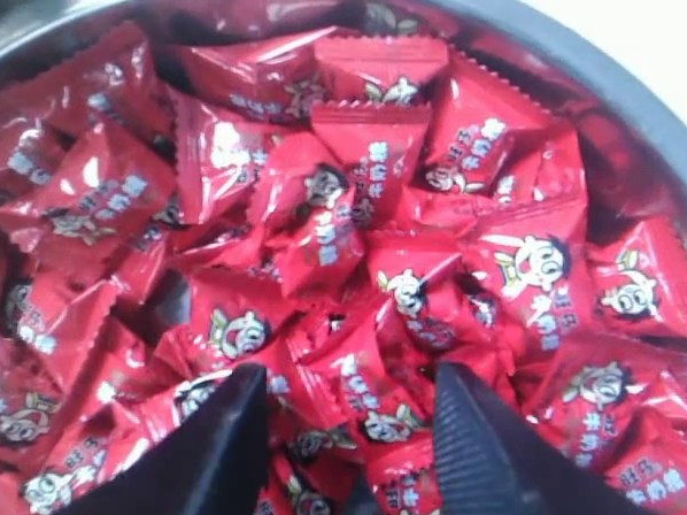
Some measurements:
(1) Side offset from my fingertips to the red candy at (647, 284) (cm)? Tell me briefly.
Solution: Should be 7.1 centimetres right.
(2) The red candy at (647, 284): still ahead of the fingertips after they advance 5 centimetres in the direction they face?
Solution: No
